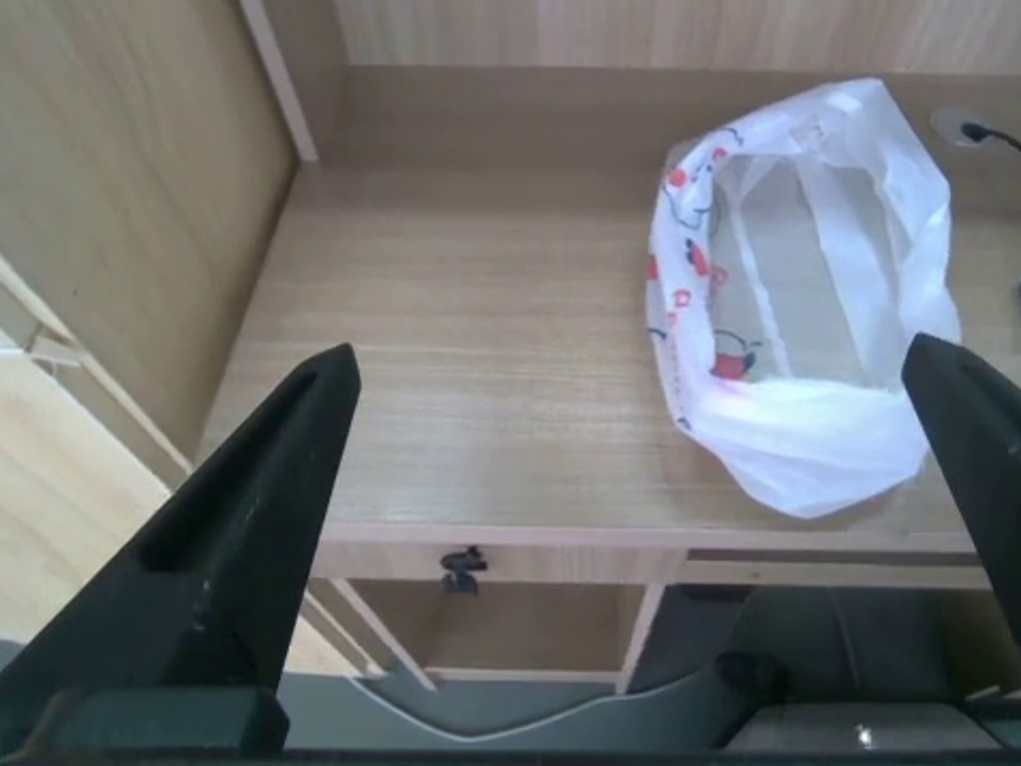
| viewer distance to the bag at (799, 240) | 55.3 cm |
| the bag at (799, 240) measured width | 19.9 cm |
